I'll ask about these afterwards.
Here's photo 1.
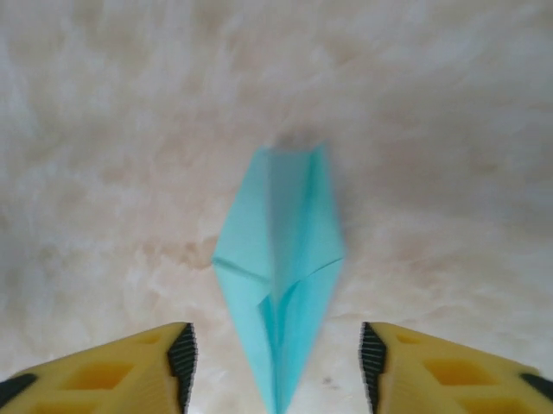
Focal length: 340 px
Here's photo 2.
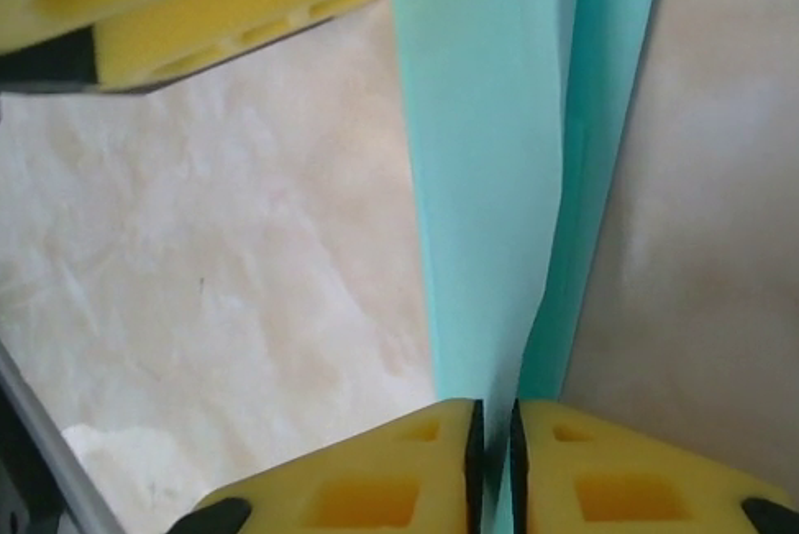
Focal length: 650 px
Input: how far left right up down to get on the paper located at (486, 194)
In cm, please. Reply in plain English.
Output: The alignment correction needed for the paper located at (486, 194) in the end effector's frame is 0.2 cm left and 2.8 cm up.
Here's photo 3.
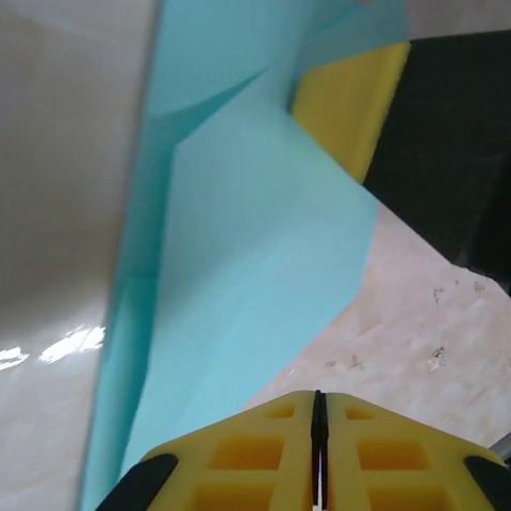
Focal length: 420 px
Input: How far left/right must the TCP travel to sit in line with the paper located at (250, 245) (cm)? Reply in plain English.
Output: With respect to the gripper tips, the lateral displacement of the paper located at (250, 245) is 2.3 cm left.
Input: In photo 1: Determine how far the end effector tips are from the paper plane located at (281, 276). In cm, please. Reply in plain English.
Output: The paper plane located at (281, 276) is located 16.1 cm from the end effector's fingertips.
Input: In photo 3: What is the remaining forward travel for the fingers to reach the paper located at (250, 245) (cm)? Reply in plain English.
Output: Measured along the approach axis, the fingertips are short of the paper located at (250, 245) by 5.5 cm.
